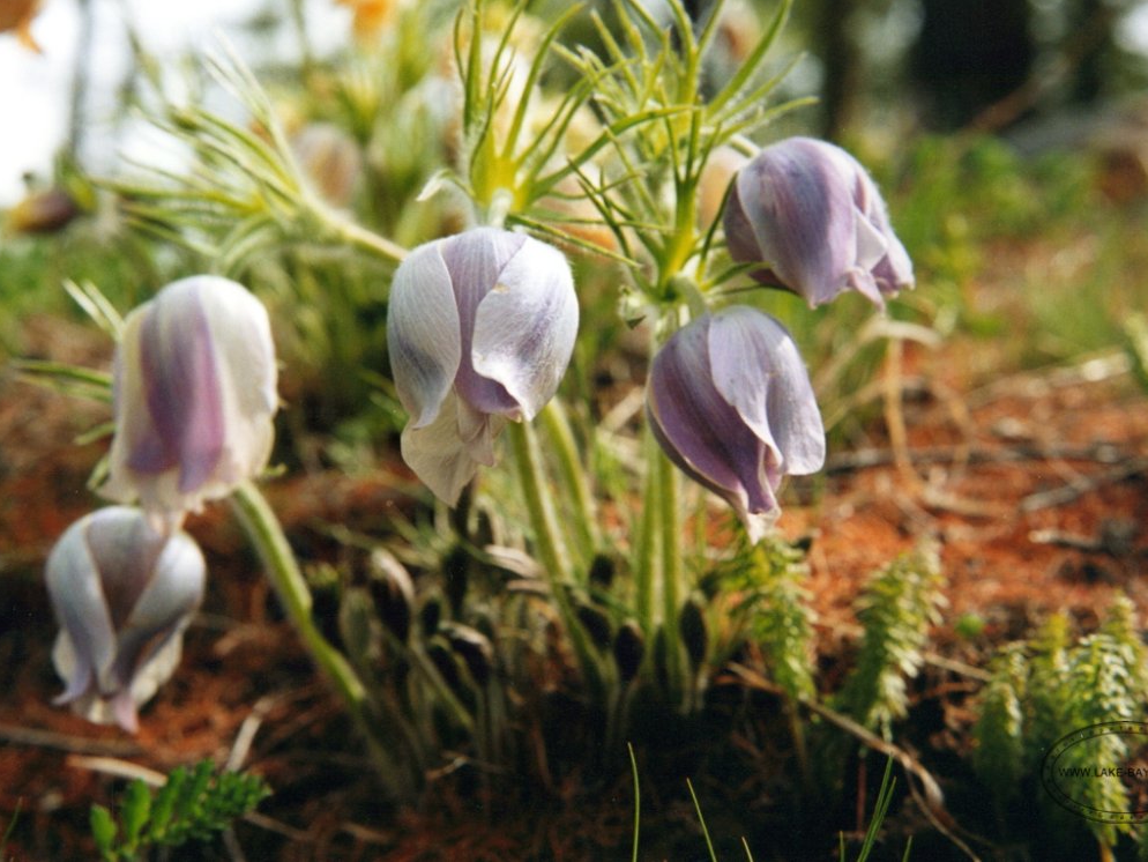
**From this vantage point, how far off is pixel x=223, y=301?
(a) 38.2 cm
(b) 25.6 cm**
(b) 25.6 cm

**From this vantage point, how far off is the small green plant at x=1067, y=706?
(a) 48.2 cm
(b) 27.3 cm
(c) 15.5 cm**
(b) 27.3 cm

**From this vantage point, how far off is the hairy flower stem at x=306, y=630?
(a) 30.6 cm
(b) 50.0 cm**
(a) 30.6 cm

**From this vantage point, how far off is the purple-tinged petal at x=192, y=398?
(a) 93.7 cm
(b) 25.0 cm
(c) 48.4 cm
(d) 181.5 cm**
(b) 25.0 cm

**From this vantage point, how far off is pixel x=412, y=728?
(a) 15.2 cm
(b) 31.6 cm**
(b) 31.6 cm

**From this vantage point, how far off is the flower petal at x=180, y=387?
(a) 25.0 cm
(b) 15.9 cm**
(a) 25.0 cm

